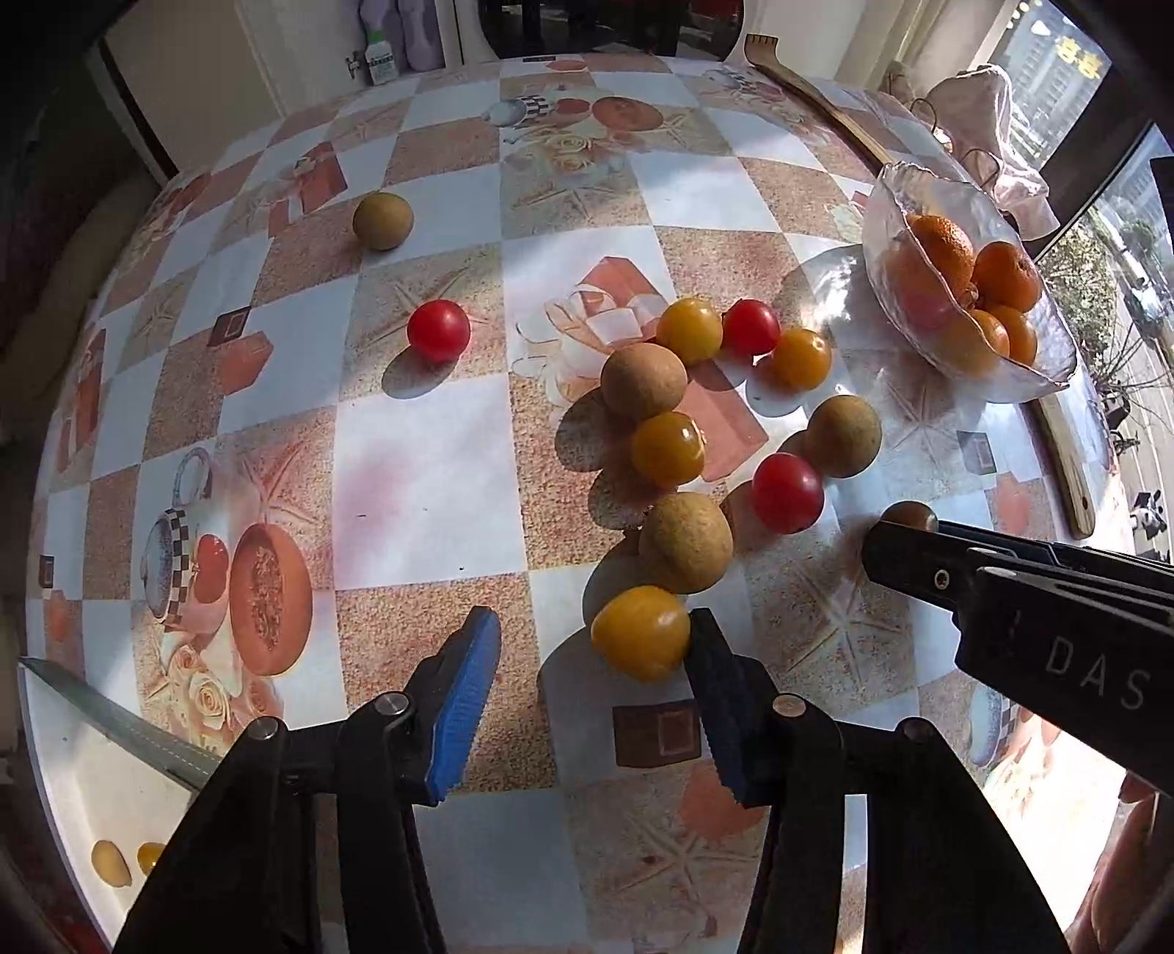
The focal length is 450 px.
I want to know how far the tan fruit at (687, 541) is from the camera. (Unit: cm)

Somewhere near 11.1 centimetres.

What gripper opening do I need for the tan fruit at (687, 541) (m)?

About 0.024 metres, judging by the image.

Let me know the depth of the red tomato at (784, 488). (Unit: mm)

120 millimetres.

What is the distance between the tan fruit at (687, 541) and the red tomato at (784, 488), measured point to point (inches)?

It comes to 1.4 inches.

